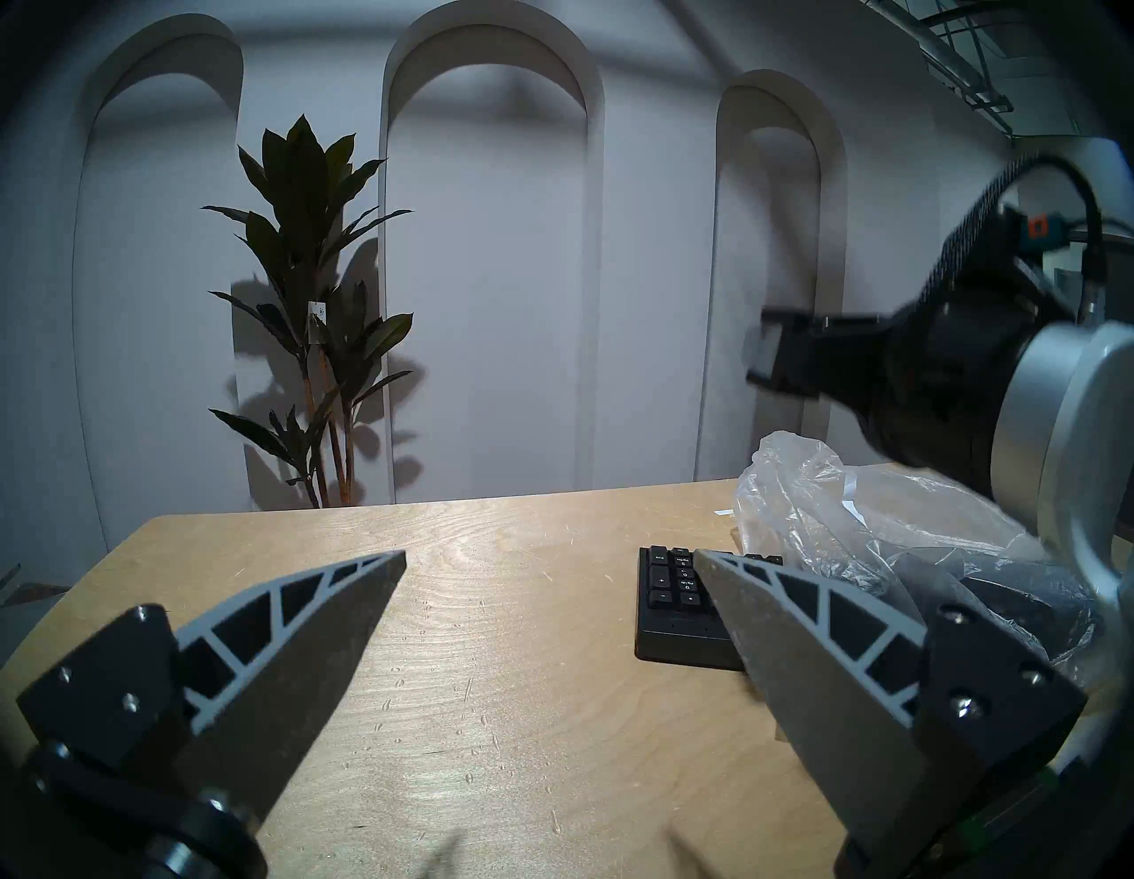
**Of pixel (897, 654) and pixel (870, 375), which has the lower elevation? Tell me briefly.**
Pixel (897, 654) is lower.

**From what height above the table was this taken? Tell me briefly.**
The camera is at 0.202 m.

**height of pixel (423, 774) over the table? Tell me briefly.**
Its height is 0.000 m.

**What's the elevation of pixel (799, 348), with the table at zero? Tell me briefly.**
Its height is 0.200 m.

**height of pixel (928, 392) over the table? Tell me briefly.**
Its height is 0.188 m.

